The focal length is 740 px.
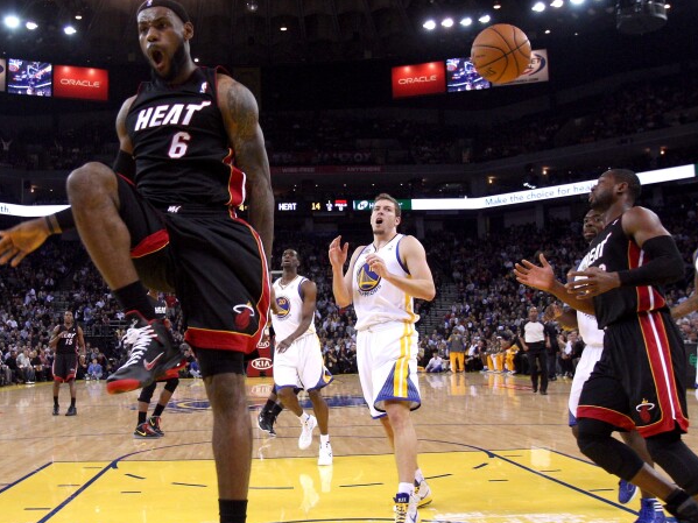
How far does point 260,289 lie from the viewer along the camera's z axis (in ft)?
9.48

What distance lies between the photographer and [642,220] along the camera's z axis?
160 inches

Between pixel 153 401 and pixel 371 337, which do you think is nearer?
pixel 371 337

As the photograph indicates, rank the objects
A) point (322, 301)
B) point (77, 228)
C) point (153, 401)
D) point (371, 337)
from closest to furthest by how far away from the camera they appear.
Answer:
1. point (77, 228)
2. point (371, 337)
3. point (153, 401)
4. point (322, 301)

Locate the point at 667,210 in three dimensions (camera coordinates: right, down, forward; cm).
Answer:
(1365, -220, 3323)

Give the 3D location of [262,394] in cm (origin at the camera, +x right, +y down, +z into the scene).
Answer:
(-189, 290, 1599)

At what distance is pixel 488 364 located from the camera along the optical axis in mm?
27375

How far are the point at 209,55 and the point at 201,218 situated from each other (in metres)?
31.4

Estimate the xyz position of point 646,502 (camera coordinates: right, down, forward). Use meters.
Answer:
(1.80, 1.47, 4.66)

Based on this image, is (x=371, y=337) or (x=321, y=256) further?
(x=321, y=256)

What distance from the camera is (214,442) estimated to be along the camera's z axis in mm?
2715

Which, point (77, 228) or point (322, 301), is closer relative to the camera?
point (77, 228)

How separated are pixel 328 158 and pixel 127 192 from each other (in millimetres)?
34207

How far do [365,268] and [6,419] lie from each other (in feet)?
29.2

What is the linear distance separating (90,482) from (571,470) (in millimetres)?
4215

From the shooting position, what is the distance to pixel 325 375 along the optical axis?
8.41 meters

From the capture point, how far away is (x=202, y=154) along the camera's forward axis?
2.95 metres

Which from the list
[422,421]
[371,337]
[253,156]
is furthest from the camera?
[422,421]

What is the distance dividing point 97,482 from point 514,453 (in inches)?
163

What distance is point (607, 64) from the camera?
116 feet

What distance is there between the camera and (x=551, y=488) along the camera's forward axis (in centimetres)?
590

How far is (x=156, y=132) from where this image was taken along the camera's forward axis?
9.78 ft

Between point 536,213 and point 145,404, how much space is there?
1221 inches
